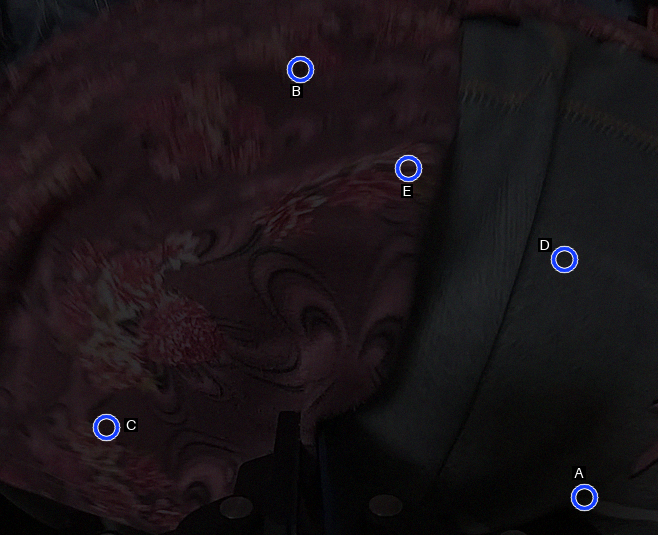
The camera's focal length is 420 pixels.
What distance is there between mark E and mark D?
6.8 centimetres

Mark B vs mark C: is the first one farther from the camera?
Yep

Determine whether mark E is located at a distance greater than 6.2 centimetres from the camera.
Yep

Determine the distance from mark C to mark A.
17.6 centimetres

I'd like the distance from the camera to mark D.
14.1 centimetres

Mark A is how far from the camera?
11.7 centimetres

